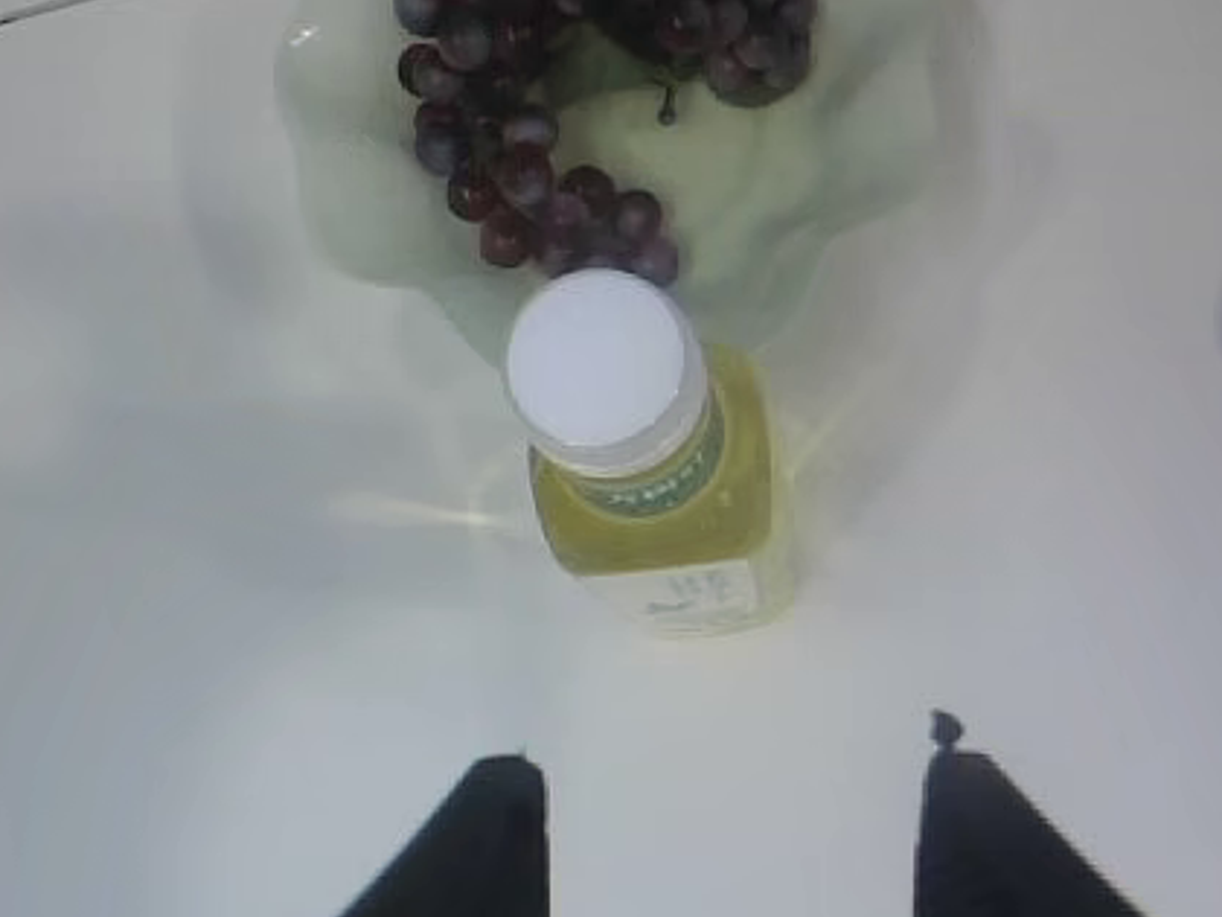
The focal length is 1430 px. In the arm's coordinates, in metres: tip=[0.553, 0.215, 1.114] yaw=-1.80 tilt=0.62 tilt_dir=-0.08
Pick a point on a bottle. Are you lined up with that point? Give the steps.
Bottle: pixel (659, 484)
Spot straight below the gripper: (824, 849)
Offset right in the picture ≈ -0.032 m
Offset up in the picture ≈ 0.078 m
Picture right, in the arm's axes = (cos(yaw), sin(yaw)) = (cos(-1.80), sin(-1.80)) = (-0.227, -0.974)
Picture up, in the arm's axes = (-sin(yaw), cos(yaw)) = (0.974, -0.227)
Move = offset right × picture right + offset up × picture up = -0.032 × (-0.227, -0.974) + 0.078 × (0.974, -0.227) = (0.083, 0.013) m
Target = tip + move = (0.553, 0.215) + (0.083, 0.013) = (0.636, 0.228) m
Length of the move = √(0.083² + 0.013²) = 0.084 m
Lined up (within 0.02 m)? 0.084 ≥ 0.02, so no
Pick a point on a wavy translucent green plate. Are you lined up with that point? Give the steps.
Wavy translucent green plate: pixel (755, 181)
Spot straight below the gripper: (824, 849)
Offset right in the picture ≈ -0.022 m
Offset up in the picture ≈ 0.232 m
Picture right, in the arm's axes = (cos(yaw), sin(yaw)) = (cos(-1.80), sin(-1.80)) = (-0.227, -0.974)
Picture up, in the arm's axes = (-sin(yaw), cos(yaw)) = (0.974, -0.227)
Move = offset right × picture right + offset up × picture up = -0.022 × (-0.227, -0.974) + 0.232 × (0.974, -0.227) = (0.231, -0.031) m
Target = tip + move = (0.553, 0.215) + (0.231, -0.031) = (0.784, 0.184) m
Length of the move = √(0.231² + (-0.031)²) = 0.233 m
Lined up (within 0.02 m)? 0.233 ≥ 0.02, so no
